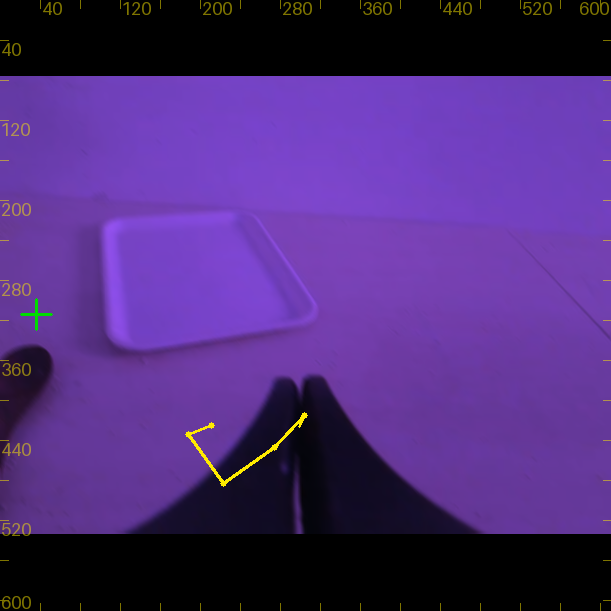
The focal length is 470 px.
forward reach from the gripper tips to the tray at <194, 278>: 15 inches
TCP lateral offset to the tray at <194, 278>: left: 4 inches
